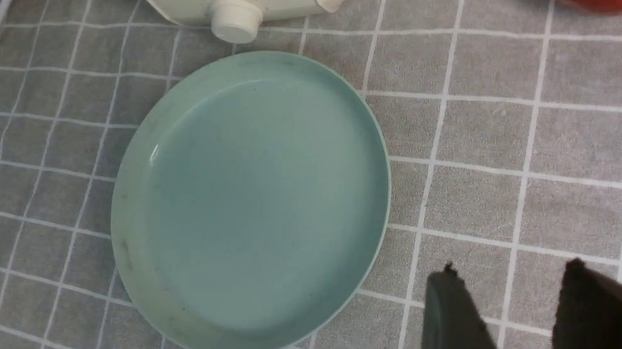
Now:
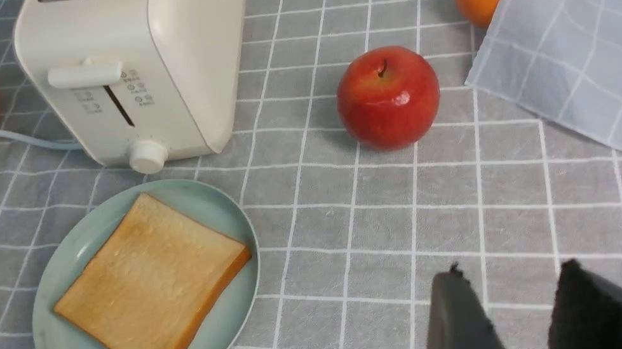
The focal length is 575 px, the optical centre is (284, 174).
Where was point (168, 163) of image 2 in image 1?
[263, 25]
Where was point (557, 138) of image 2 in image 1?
out of view
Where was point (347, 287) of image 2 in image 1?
[519, 229]
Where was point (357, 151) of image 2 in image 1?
[549, 12]
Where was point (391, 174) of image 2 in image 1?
[604, 53]
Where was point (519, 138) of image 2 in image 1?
out of view
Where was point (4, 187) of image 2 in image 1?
[69, 44]
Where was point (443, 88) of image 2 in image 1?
out of view
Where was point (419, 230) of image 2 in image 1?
out of view
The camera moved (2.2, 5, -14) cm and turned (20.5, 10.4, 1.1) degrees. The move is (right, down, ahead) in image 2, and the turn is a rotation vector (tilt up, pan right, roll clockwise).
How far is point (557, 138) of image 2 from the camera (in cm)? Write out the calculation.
In image 1: out of view, so can't triangulate
Estimated depth ~ 45.6 cm
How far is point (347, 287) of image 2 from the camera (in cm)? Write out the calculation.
In image 1: (519, 229)
Lens distortion: small
Without the rotation = (519, 229) rotated by (-20.5, -10.4, -1.1) degrees = (424, 440)
Parallax in y = 440 - 287 = 153 px
Pixels from centre = 440 - 174 = 266 px
Depth = (focal length * move down - pixels from centre * move ahead) / parallax = (575 * 5 - 266 * (-14)) / 153 = (2875 - (-3724)) / 153 = 6599 / 153 = 43.1 cm
